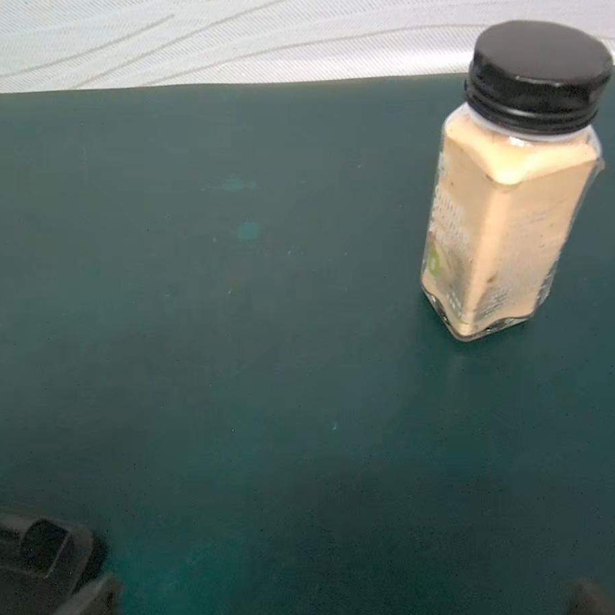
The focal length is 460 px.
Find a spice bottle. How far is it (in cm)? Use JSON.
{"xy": [518, 151], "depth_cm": 14.1}
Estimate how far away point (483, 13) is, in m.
0.355
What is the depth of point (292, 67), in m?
0.375
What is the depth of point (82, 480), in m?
0.175
